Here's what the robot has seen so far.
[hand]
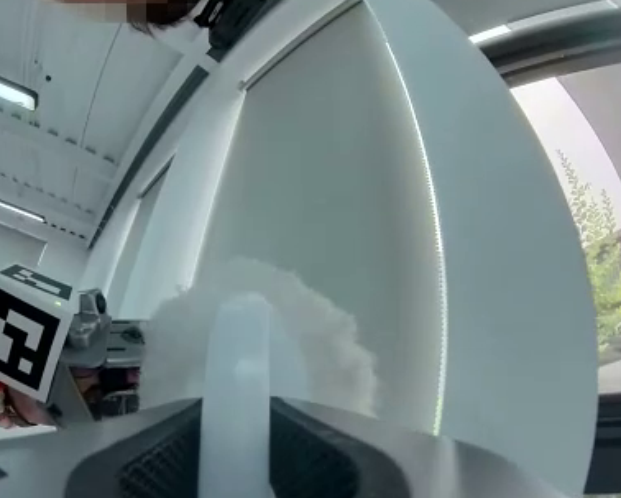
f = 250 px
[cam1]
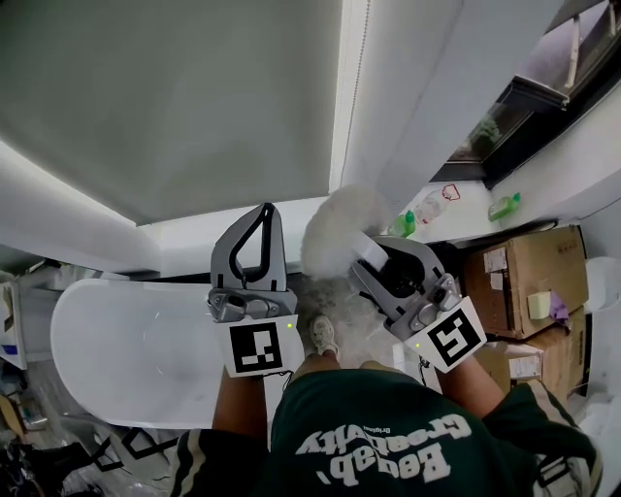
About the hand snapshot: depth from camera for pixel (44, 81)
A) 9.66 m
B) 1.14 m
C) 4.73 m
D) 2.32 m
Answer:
B)
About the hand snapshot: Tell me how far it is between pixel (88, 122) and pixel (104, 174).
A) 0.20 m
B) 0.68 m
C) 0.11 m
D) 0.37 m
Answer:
B)
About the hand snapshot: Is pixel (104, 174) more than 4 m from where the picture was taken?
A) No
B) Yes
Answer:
A)
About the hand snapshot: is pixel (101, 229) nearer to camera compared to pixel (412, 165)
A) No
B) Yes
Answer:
A)
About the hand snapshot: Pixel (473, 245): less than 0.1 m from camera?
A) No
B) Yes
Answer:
A)
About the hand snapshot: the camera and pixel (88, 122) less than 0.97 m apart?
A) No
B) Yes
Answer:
A)
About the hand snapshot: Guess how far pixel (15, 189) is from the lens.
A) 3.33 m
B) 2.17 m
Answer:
B)
